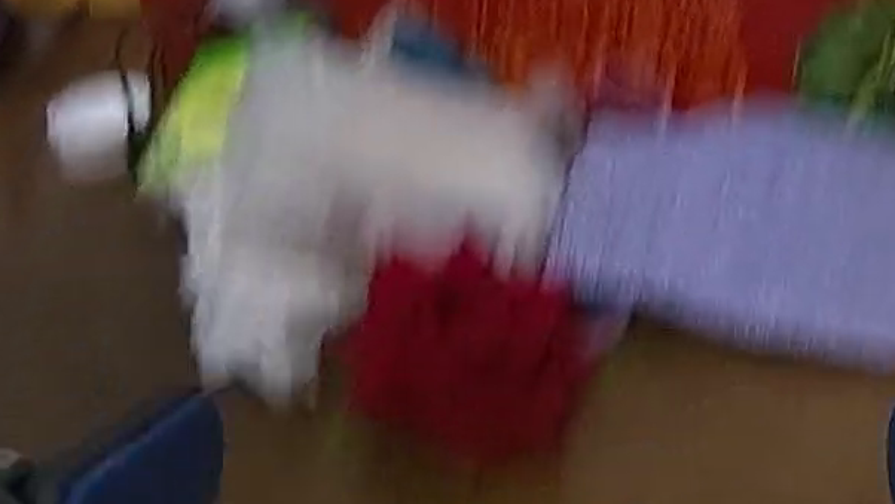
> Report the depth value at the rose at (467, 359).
Approximately 24.2 cm.
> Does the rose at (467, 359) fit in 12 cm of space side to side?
yes
